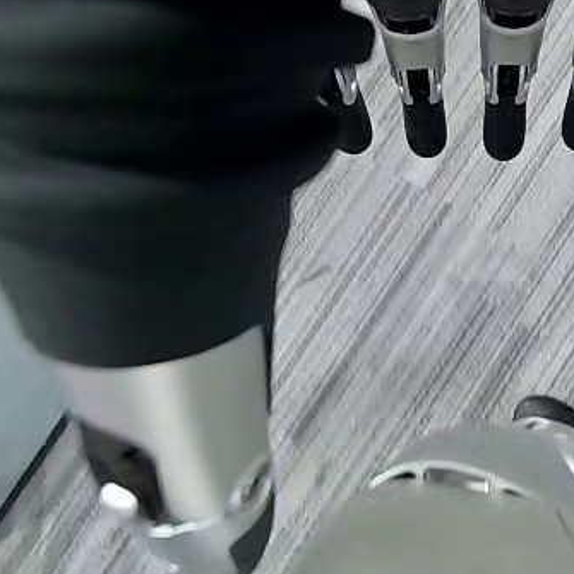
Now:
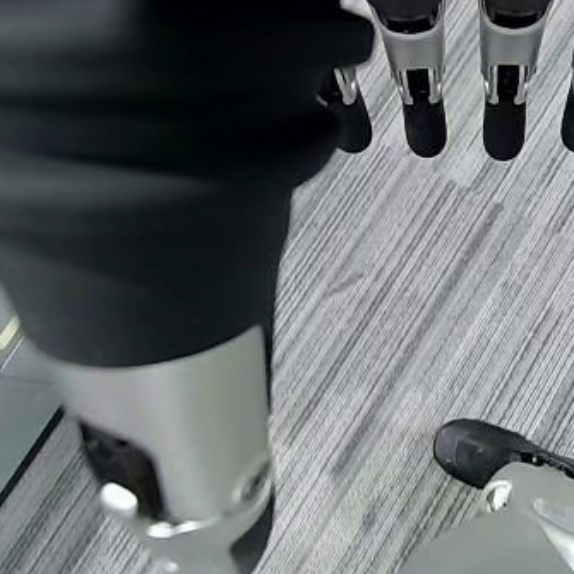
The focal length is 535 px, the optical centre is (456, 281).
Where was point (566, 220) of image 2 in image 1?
[506, 219]
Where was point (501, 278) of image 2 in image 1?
[445, 272]
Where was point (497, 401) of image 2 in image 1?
[433, 383]
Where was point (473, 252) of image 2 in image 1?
[422, 248]
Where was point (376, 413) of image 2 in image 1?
[332, 388]
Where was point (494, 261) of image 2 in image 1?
[440, 256]
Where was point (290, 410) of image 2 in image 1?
hidden
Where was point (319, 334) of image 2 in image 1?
[291, 318]
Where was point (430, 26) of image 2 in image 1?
on the gripper
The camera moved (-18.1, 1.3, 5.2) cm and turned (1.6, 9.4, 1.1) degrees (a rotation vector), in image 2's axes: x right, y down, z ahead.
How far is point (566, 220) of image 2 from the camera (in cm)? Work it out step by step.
Same point in image 1: (506, 219)
Lens distortion: small
Corrected for the turn = (506, 219) rotated by (-1.6, -9.4, -1.1) degrees = (417, 234)
Shift in x = 417 - 566 = -149 px
Pixels from centre = 417 - 456 = -39 px
Depth = (focal length * move right - pixels from centre * move ahead) / shift = (535 * (-18.1) - (-39) * 5.2) / (-149) = (-9683.5 - (-202.8)) / (-149) = -9480.7 / (-149) = 63.6 cm
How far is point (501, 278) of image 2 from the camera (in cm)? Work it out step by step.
Same point in image 1: (445, 272)
Lens distortion: small
Corrected for the turn = (445, 272) rotated by (-1.6, -9.4, -1.1) degrees = (356, 288)
Shift in x = 356 - 501 = -145 px
Pixels from centre = 356 - 456 = -100 px
Depth = (focal length * move right - pixels from centre * move ahead) / shift = (535 * (-18.1) - (-100) * 5.2) / (-145) = (-9683.5 - (-520)) / (-145) = -9163.5 / (-145) = 63.2 cm
